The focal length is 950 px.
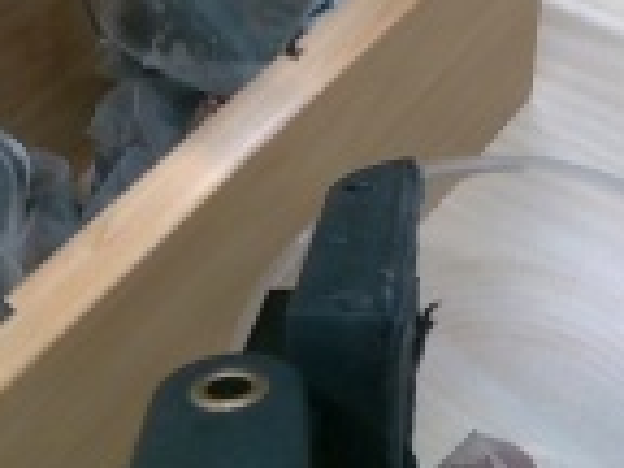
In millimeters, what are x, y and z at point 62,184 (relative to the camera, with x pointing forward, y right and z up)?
(207, -51, 11)

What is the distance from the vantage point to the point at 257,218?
181 millimetres

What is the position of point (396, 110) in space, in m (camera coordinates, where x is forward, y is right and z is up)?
(0.205, 0.019, 0.027)

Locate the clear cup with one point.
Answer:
(561, 413)

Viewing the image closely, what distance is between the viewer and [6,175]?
187 millimetres

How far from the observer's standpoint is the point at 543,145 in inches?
10.18

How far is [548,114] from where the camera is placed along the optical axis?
26.5cm

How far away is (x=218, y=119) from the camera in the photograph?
0.566ft

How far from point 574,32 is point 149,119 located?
142mm

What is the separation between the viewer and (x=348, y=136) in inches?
7.63

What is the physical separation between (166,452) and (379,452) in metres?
0.018

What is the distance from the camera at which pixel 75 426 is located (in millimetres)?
167

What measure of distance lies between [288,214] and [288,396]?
121 millimetres

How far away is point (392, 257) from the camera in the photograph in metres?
0.082
